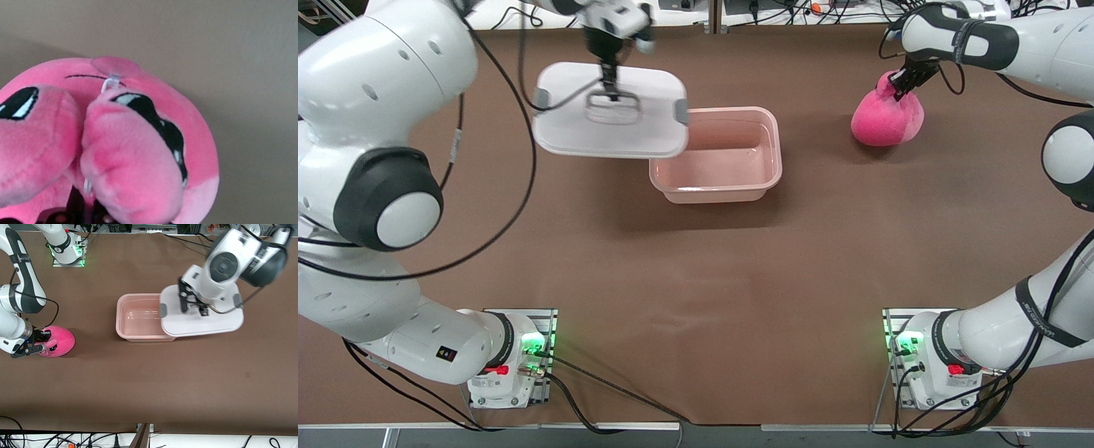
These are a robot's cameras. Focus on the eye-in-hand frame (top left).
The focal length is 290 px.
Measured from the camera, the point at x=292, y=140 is 32.3cm away.
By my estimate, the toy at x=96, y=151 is 11.5cm from the camera.
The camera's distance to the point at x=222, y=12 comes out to 27.9cm.
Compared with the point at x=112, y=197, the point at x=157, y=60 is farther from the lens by 17.8cm.
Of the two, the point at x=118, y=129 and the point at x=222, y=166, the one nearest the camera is the point at x=118, y=129.
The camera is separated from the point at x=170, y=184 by 11.2cm.
